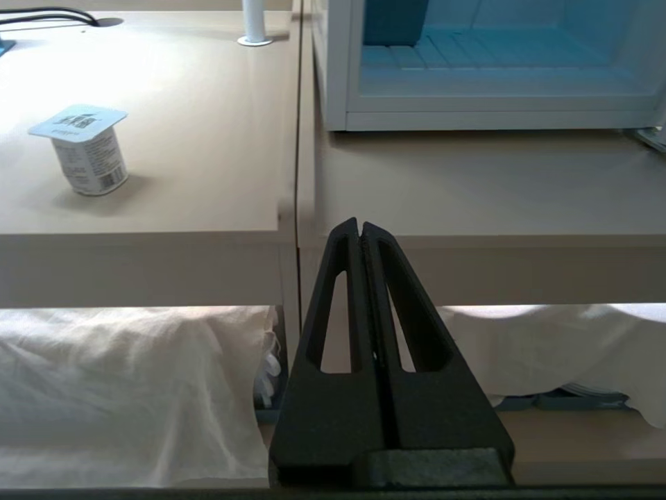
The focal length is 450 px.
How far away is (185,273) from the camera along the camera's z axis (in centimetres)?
40.3

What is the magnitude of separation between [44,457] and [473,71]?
83.2cm

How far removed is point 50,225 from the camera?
0.37 meters

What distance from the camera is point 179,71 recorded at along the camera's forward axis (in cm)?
63.4

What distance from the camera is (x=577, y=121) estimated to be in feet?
1.62

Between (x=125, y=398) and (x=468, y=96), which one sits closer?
(x=468, y=96)

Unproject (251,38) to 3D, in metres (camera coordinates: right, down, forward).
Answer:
(-0.131, -0.337, 0.723)

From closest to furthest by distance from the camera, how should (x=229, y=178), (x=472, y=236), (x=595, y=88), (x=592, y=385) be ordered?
(x=472, y=236) < (x=229, y=178) < (x=595, y=88) < (x=592, y=385)

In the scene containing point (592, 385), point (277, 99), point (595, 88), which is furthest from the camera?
point (592, 385)

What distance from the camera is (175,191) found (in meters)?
0.41

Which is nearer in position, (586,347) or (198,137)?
(198,137)

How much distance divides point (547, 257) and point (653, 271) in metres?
0.11

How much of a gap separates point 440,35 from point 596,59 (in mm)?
187

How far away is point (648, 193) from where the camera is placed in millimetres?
437

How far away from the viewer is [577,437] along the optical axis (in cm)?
76.8

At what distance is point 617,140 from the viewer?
0.51 m

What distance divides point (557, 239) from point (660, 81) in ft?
0.77

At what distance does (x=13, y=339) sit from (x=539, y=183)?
751 mm

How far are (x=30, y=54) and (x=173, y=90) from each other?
0.29 meters

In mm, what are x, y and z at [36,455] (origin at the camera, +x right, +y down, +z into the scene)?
(-474, 328, 701)

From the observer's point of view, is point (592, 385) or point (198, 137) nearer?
point (198, 137)

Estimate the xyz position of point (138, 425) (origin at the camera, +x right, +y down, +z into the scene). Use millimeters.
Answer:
(-305, 274, 693)

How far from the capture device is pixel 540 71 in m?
0.51
